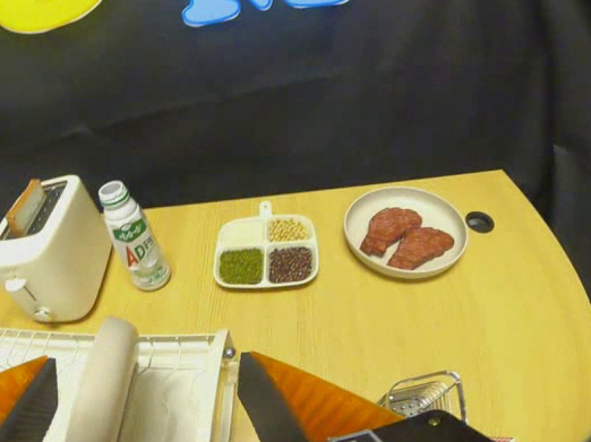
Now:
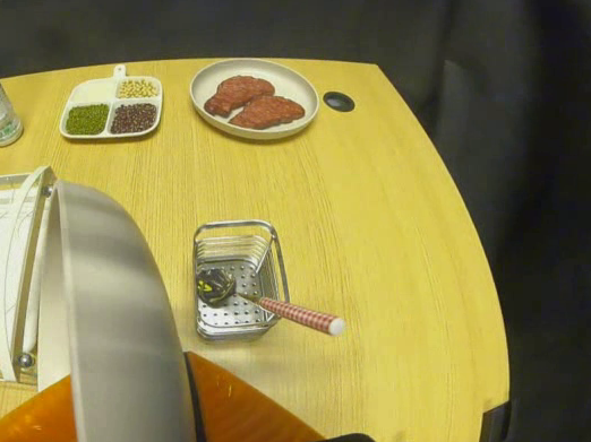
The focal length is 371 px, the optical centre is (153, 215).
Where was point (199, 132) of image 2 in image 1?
[358, 276]
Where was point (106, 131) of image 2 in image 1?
[265, 280]
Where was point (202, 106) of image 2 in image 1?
[358, 248]
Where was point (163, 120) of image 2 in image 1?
[321, 265]
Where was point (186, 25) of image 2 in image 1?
[318, 147]
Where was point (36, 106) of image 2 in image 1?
[181, 246]
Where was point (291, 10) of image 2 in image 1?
[414, 121]
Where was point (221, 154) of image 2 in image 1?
[382, 298]
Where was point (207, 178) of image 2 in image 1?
[375, 326]
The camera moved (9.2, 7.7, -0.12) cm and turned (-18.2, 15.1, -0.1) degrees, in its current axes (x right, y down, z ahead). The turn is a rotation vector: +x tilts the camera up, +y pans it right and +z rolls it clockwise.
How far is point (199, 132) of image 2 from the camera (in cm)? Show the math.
In image 1: (358, 276)
Lens distortion: too large to triangulate
Depth: about 53.0 cm
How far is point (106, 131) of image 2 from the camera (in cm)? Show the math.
In image 1: (265, 280)
Lens distortion: too large to triangulate
Depth: about 53.0 cm
